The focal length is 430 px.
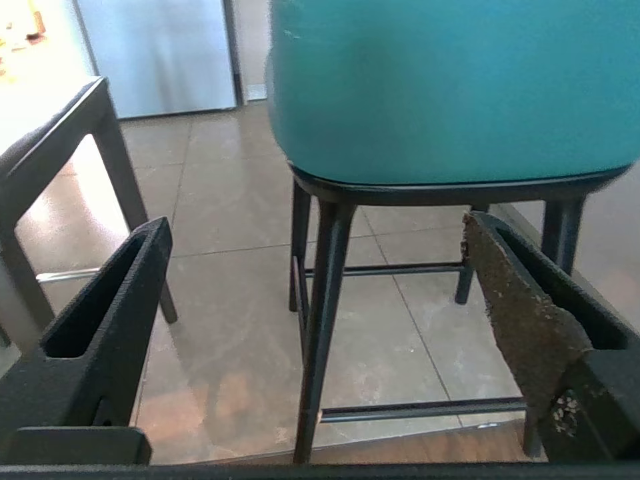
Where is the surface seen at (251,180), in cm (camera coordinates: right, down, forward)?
(-24.2, -20.8, 147.3)

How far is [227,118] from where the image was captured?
191.4cm

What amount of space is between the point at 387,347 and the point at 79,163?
1.39 metres

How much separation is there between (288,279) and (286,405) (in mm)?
348

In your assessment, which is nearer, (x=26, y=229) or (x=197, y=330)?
(x=197, y=330)

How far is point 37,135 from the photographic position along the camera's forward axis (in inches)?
17.56

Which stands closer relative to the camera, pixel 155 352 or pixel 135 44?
pixel 155 352

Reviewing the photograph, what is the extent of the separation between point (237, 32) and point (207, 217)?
1044mm

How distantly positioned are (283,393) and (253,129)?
1.28 meters

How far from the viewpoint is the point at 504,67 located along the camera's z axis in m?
0.31

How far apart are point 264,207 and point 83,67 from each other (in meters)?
1.20

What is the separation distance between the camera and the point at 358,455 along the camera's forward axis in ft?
2.40

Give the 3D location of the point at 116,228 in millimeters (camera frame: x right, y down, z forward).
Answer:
(-635, -36, 1271)

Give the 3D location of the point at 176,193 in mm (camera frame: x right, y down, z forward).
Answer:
(-489, -157, 1405)

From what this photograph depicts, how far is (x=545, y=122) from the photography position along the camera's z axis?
0.35 metres

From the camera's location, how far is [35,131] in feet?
1.48

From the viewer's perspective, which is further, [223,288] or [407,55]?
[223,288]

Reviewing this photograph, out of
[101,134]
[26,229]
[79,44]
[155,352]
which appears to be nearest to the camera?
[101,134]

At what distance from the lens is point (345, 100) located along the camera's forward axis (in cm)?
33.9

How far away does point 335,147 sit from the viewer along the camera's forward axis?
1.230ft

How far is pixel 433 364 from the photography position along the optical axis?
34.30 inches

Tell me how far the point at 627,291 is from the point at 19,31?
3854 millimetres

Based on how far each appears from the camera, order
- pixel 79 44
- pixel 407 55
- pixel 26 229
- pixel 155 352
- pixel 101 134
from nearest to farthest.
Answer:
pixel 407 55 < pixel 101 134 < pixel 155 352 < pixel 26 229 < pixel 79 44
